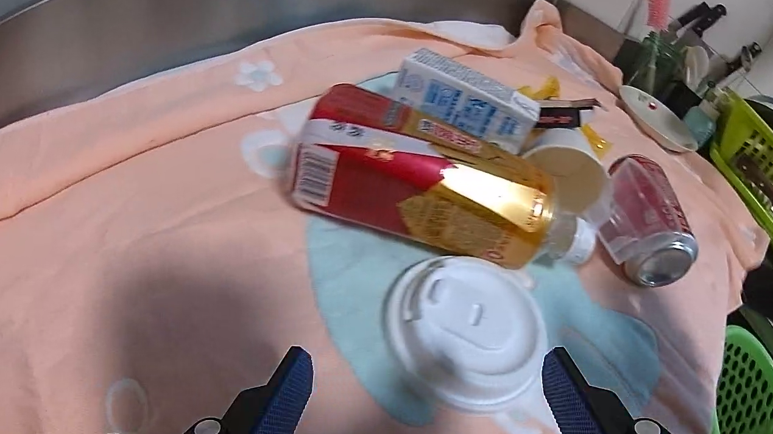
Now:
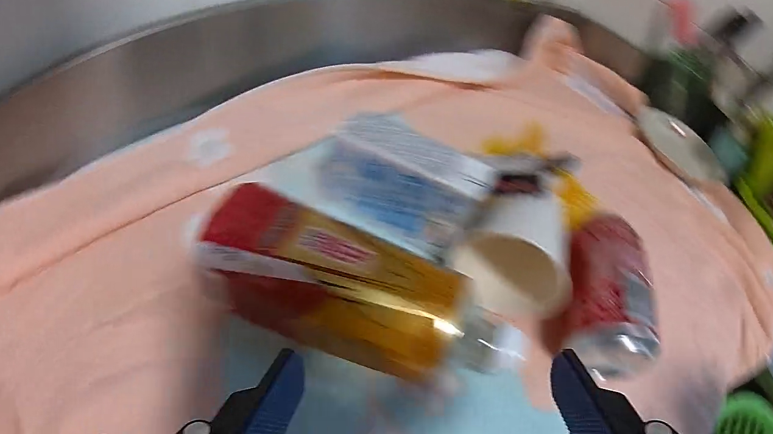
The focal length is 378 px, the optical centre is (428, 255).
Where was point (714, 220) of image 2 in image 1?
[691, 179]
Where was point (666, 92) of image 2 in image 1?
[640, 74]
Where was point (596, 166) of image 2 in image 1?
[592, 126]
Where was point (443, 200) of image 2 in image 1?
[504, 123]
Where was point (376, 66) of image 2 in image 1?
[403, 23]
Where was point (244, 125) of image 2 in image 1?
[291, 59]
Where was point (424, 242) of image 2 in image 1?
hidden
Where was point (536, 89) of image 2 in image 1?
[529, 62]
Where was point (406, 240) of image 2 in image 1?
hidden
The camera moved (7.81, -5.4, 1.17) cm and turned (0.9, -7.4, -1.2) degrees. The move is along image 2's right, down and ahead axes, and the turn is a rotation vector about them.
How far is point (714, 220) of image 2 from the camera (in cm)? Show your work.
In image 1: (691, 179)
Lens distortion: too large to triangulate
Depth by eye: about 41.7 cm
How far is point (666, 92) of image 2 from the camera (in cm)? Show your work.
In image 1: (640, 74)
Lens distortion: too large to triangulate
Depth by eye: about 55.2 cm
